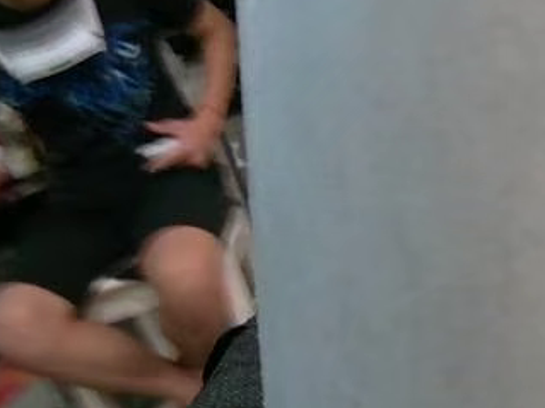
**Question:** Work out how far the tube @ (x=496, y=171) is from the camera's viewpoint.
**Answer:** The depth is 5.1 cm.

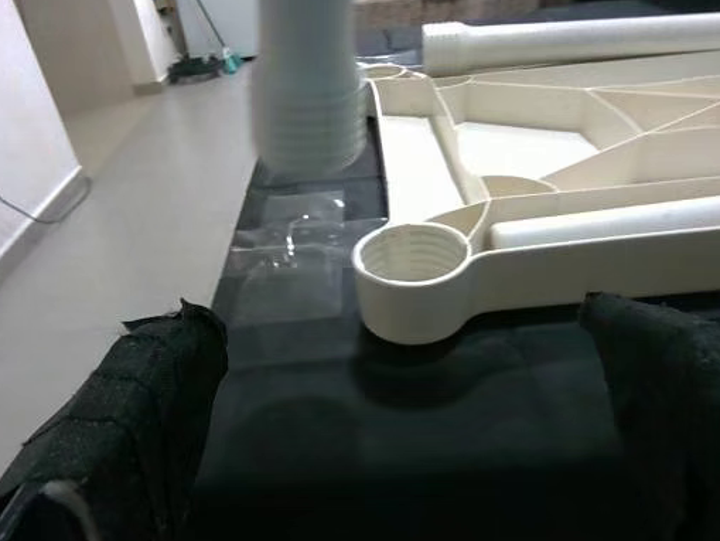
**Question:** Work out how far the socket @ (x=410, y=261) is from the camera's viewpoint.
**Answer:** The depth is 25.0 cm.

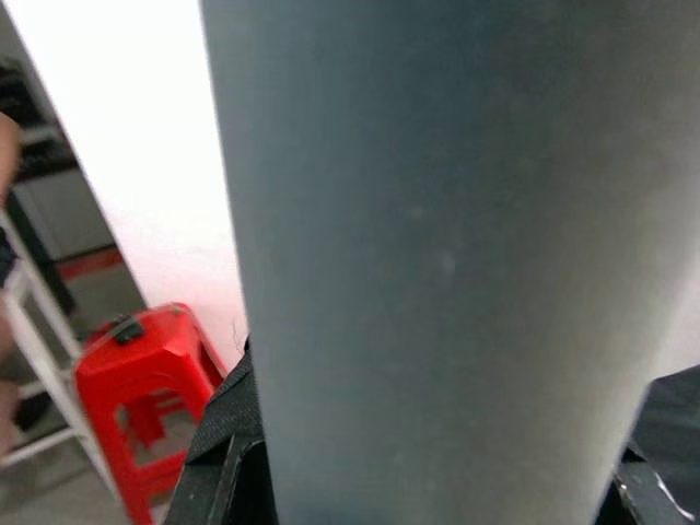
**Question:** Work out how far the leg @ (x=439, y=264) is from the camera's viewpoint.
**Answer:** The depth is 5.0 cm.

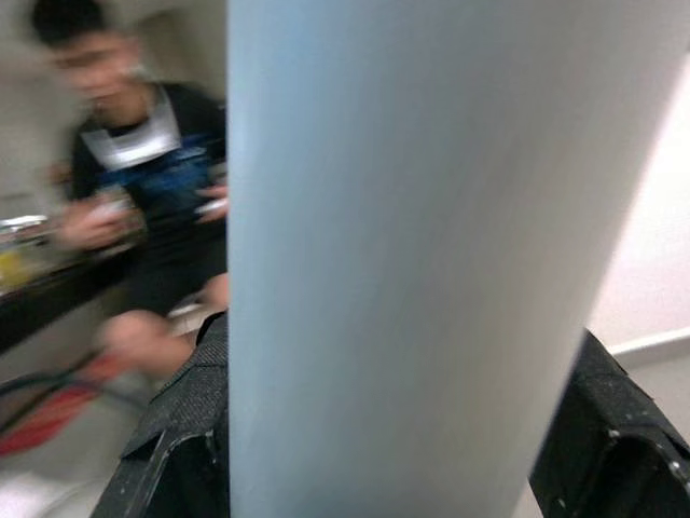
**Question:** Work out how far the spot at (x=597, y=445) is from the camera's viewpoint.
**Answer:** The depth is 6.2 cm.

